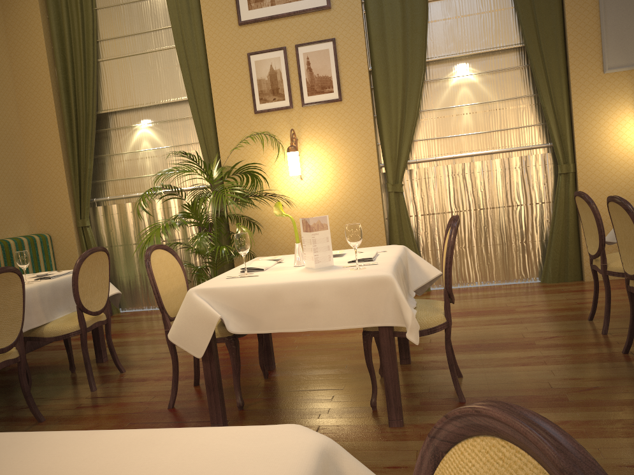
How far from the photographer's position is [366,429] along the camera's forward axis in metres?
2.73

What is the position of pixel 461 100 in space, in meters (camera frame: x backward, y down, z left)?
(-5.66, -1.37, -1.44)

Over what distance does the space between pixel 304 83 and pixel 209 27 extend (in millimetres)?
1177

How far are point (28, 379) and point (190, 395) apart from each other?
121 cm

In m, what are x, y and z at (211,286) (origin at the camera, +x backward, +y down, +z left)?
(-2.81, 0.24, 0.52)

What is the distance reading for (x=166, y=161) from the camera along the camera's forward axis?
6370 millimetres

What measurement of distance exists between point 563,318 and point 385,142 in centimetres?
240

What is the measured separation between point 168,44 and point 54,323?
3.54m

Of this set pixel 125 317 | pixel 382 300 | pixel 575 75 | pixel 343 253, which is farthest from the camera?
pixel 125 317

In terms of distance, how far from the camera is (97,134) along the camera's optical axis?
6504mm

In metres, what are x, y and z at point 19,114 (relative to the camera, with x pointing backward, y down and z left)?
(-6.42, -1.40, 3.39)

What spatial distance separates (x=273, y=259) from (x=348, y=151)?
2.53 m

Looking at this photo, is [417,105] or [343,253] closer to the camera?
[343,253]

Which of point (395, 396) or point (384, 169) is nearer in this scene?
point (395, 396)

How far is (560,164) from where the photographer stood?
17.7 feet

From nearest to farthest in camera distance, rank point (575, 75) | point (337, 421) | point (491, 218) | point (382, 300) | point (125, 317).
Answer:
1. point (382, 300)
2. point (337, 421)
3. point (575, 75)
4. point (491, 218)
5. point (125, 317)

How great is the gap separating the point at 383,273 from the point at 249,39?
3986 millimetres

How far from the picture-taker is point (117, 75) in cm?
626

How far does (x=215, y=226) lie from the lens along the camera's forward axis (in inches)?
214

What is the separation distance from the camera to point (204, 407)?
325 cm

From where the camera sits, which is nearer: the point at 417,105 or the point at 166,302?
the point at 166,302

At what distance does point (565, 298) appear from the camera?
15.8ft

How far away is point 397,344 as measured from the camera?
13.3 ft
